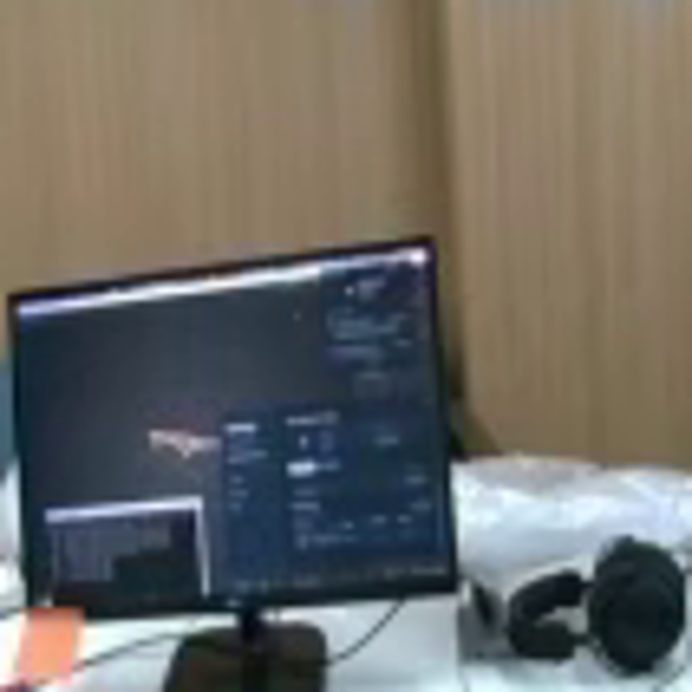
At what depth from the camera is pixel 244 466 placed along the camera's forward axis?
43.89 inches

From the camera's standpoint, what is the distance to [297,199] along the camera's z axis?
9.247ft

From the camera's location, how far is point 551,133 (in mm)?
2597

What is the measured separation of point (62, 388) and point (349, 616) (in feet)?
1.53

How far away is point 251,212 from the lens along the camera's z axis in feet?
9.22

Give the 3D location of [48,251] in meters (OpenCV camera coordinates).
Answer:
(-0.946, -0.227, 2.766)

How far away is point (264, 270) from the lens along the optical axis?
1112 millimetres

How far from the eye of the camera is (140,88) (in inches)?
107.04

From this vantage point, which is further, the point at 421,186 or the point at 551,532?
the point at 421,186

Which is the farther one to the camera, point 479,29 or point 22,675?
point 479,29

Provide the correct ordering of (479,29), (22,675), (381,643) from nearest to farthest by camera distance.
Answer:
(22,675)
(381,643)
(479,29)

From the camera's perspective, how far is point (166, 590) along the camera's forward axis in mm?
1120

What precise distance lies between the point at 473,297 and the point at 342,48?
708 millimetres

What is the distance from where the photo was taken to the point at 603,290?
2.67 meters

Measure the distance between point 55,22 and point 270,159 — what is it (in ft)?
2.44

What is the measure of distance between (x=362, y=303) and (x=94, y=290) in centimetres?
34.0

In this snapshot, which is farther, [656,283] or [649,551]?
[656,283]

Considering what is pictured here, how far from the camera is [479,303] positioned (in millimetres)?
2630

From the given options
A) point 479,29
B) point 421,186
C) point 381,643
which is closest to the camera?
point 381,643

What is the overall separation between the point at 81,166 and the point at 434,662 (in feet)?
6.48

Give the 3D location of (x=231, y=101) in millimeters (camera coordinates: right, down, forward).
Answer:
(-358, -576, 2752)

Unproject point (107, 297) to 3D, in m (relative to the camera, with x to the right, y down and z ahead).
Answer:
(-0.304, -0.047, 1.117)

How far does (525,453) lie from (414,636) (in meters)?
1.54
